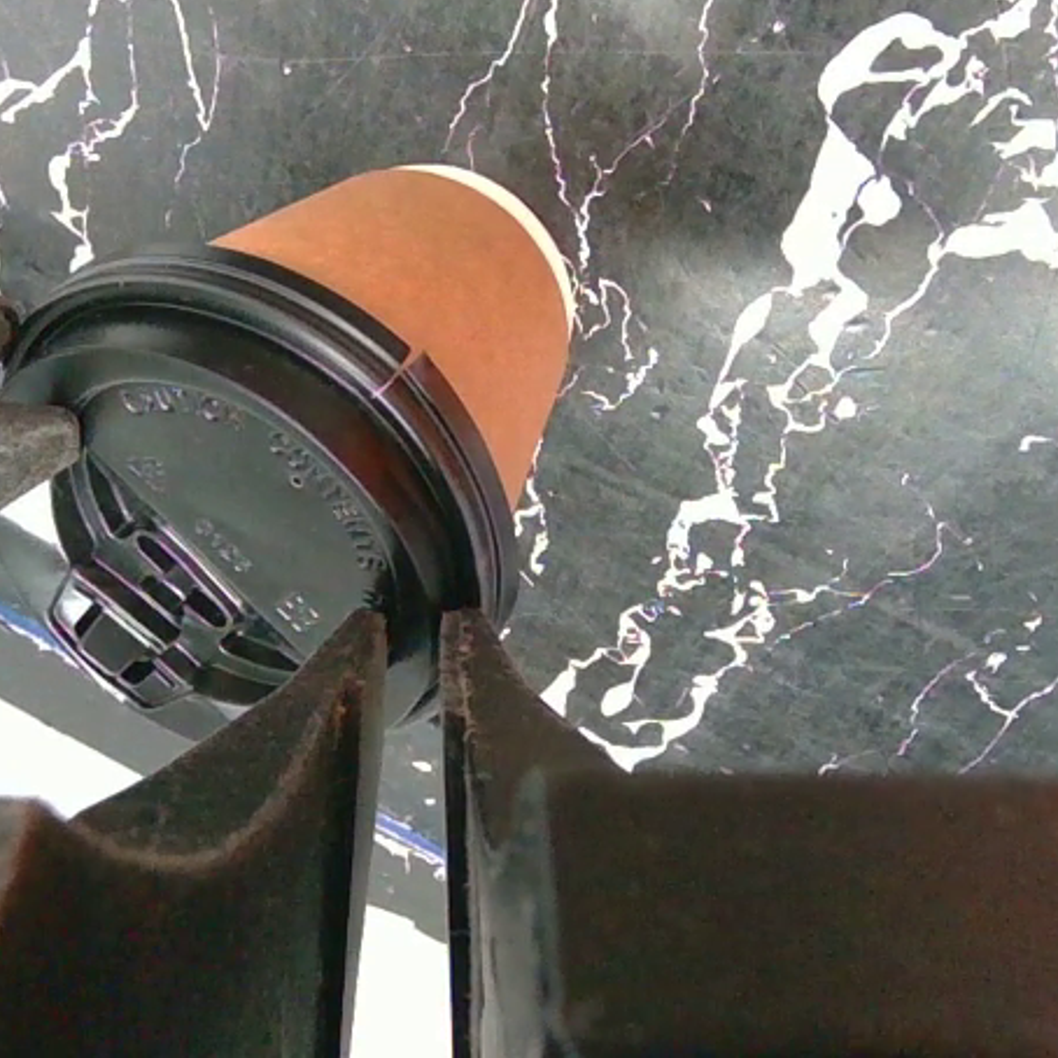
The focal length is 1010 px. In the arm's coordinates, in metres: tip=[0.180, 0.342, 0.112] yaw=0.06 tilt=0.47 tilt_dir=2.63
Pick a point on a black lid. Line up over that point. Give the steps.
Black lid: at (276, 497)
Going straight down, the gripper lands at: (536, 436)
Gap right in the image ≈ -0.020 m
Gap up in the image ≈ 0.018 m, after correcting for the viewing angle (in raw pixels, the point is below the landing spot)
Image right, in the arm's axes = (cos(yaw), sin(yaw)) = (cos(0.06), sin(0.06)) = (0.998, 0.060)
Image up, in the arm's axes = (-sin(yaw), cos(yaw)) = (-0.060, 0.998)
Move = gap right * image right + gap up * image up = -0.020 * (0.998, 0.060) + 0.018 * (-0.060, 0.998) = (-0.021, 0.017) m
New position = tip + move = (0.180, 0.342) + (-0.021, 0.017) = (0.159, 0.359) m
Distance to move = sqrt((-0.021)^2 + 0.017^2) = 0.027 m
Already lined up (within 0.02 m)? 0.027 >= 0.02, so no
